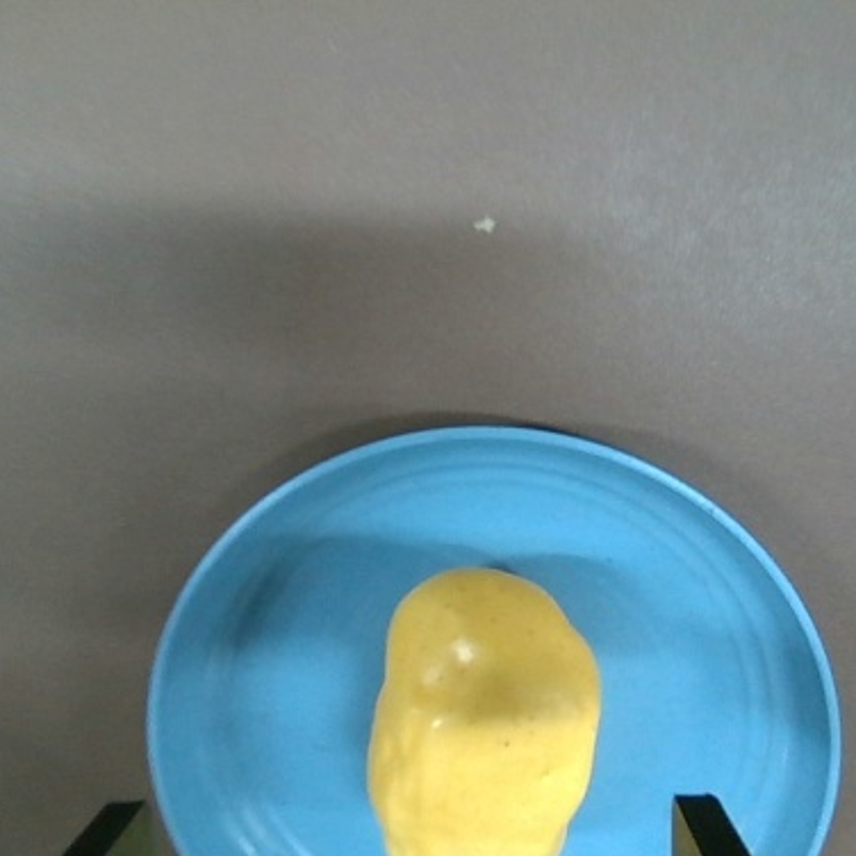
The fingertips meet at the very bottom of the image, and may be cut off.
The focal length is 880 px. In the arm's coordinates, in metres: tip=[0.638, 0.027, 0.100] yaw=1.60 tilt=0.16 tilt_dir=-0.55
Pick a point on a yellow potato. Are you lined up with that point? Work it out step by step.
Yellow potato: pixel (490, 706)
Going straight down, the gripper lands at: (439, 707)
Offset right in the picture ~ 0.012 m
Offset up in the picture ~ 0.001 m
Picture right, in the arm's axes = (cos(yaw), sin(yaw)) = (cos(1.60), sin(1.60)) = (-0.029, 1.000)
Picture up, in the arm's axes = (-sin(yaw), cos(yaw)) = (-1.000, -0.029)
Move = offset right * picture right + offset up * picture up = 0.012 * (-0.029, 1.000) + 0.001 * (-1.000, -0.029) = (-0.001, 0.012) m
Target = tip + move = (0.638, 0.027) + (-0.001, 0.012) = (0.637, 0.039) m
Distance to move = sqrt((-0.001)**2 + 0.012**2) = 0.012 m
Lined up (within 0.02 m)? 0.012 < 0.02, so yes
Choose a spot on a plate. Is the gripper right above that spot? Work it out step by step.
Plate: pixel (697, 629)
Going straight down, the gripper lands at: (439, 707)
Offset right in the picture ~ 0.066 m
Offset up in the picture ~ 0.002 m
Picture right, in the arm's axes = (cos(yaw), sin(yaw)) = (cos(1.60), sin(1.60)) = (-0.029, 1.000)
Picture up, in the arm's axes = (-sin(yaw), cos(yaw)) = (-1.000, -0.029)
Move = offset right * picture right + offset up * picture up = 0.066 * (-0.029, 1.000) + 0.002 * (-1.000, -0.029) = (-0.004, 0.066) m
Target = tip + move = (0.638, 0.027) + (-0.004, 0.066) = (0.634, 0.093) m
Distance to move = sqrt((-0.004)**2 + 0.066**2) = 0.066 m
Lined up (within 0.02 m)? 0.066 >= 0.02, so no
